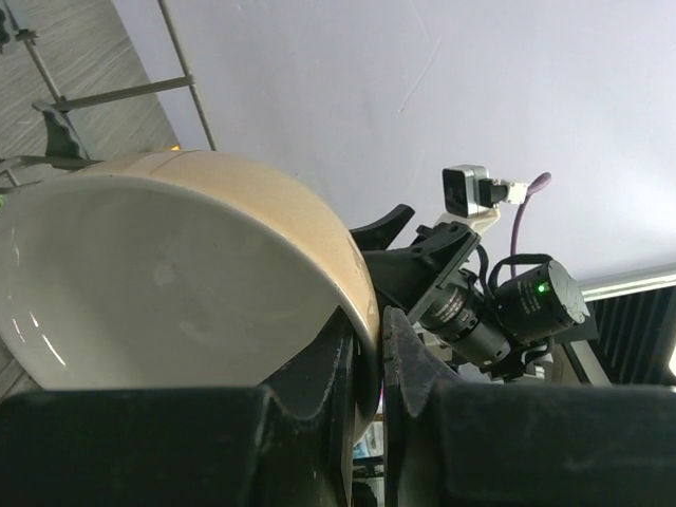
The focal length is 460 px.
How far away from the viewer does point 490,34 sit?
0.587 m

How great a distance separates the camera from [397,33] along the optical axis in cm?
58.8

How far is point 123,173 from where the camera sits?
11.1 cm

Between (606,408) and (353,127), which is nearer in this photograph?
(606,408)

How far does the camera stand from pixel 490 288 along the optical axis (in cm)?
40.0

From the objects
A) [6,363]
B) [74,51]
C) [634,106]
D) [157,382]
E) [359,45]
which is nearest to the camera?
[157,382]

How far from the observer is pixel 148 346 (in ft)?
0.589

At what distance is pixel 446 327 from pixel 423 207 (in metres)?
0.401

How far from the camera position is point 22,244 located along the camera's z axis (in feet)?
0.460

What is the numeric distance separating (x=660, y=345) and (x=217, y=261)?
3961mm

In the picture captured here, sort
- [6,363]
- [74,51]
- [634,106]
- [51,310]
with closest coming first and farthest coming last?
1. [51,310]
2. [6,363]
3. [74,51]
4. [634,106]

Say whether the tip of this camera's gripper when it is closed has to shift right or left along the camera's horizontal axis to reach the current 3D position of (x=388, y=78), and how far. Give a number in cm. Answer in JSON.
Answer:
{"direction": "right", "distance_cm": 6.1}

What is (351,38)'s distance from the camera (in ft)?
1.938

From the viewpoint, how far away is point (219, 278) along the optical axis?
0.183 m

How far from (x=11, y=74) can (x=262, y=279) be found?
319mm

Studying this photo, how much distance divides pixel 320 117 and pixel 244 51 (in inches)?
5.15

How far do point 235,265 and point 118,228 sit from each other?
0.042 meters

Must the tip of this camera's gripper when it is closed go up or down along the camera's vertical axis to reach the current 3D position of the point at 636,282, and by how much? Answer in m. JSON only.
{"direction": "down", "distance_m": 0.039}

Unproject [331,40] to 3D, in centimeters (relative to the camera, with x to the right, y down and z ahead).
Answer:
(-0.8, -27.5, 59.1)

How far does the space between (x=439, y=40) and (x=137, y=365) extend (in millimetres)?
567

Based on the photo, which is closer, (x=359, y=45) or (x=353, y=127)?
(x=359, y=45)

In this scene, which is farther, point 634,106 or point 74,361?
point 634,106

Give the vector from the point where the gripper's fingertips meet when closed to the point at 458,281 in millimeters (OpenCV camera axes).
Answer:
(91, 4, 221)

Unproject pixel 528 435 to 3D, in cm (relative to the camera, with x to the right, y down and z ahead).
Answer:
(1.3, 1.3, 3.0)

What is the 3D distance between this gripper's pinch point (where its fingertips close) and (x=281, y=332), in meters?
0.048

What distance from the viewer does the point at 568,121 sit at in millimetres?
663

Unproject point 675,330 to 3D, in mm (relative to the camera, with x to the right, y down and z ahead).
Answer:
(2400, 544, 3033)
